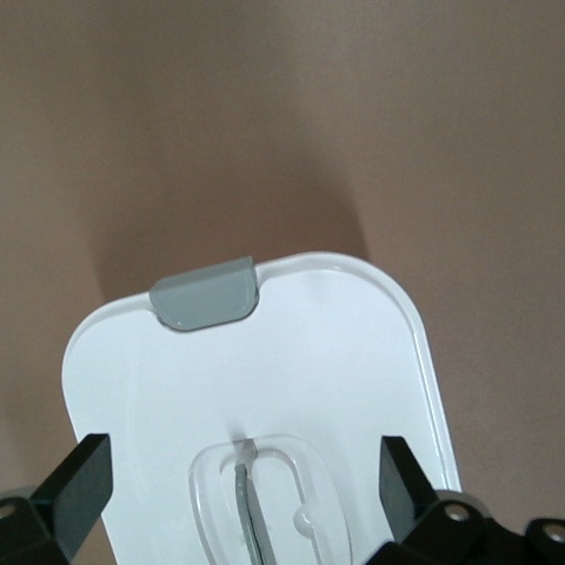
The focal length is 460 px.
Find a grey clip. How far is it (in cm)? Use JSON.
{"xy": [214, 294], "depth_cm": 26.6}
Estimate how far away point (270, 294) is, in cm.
26.4
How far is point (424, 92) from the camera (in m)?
0.377
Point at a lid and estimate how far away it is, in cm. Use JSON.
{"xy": [245, 423], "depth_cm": 28.1}
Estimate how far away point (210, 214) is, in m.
0.421
